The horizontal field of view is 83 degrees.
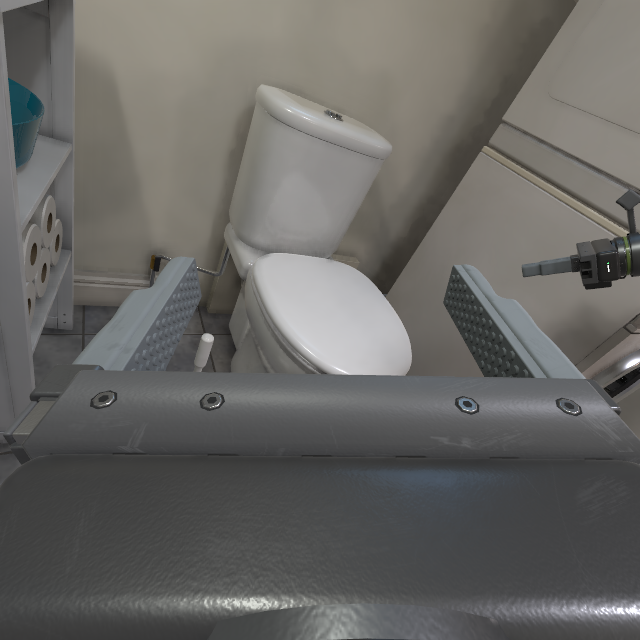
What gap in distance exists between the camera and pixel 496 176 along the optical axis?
3.360 feet

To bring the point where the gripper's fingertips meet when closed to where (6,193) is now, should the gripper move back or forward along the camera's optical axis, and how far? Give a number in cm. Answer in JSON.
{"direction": "forward", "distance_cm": 29.9}

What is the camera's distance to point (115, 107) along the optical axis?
0.83 metres

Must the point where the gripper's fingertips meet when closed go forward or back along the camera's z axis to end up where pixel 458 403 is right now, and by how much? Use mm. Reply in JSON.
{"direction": "back", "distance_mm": 90}

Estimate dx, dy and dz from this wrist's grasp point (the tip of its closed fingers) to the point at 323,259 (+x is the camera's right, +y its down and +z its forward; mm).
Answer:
(8, -152, 854)

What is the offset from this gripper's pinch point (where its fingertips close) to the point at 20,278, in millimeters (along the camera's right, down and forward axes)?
(-448, -44, 379)

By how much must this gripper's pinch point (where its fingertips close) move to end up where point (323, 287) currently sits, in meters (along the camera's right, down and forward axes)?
(0.007, -0.063, 0.733)

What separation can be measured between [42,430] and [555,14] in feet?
5.16

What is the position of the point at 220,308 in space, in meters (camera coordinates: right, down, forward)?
(-0.366, -0.042, 1.337)

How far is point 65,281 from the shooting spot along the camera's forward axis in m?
0.94

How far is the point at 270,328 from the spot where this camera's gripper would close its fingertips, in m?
0.62

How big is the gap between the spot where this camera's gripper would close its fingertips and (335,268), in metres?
0.85

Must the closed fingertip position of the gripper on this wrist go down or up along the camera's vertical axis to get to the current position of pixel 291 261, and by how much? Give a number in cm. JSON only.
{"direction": "up", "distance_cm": 13.2}

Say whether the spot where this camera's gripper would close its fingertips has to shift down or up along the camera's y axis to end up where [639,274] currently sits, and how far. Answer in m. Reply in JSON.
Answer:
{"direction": "up", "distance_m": 0.053}

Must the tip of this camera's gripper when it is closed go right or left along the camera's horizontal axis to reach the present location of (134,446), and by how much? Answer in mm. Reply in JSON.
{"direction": "left", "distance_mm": 34}

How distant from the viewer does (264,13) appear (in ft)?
2.69

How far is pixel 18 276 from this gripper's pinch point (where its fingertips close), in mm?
587

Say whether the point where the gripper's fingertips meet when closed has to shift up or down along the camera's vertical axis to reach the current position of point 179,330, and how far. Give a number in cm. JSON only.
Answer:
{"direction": "down", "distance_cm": 2.2}

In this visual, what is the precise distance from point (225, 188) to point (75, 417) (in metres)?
1.10

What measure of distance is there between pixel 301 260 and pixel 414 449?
35.96 inches
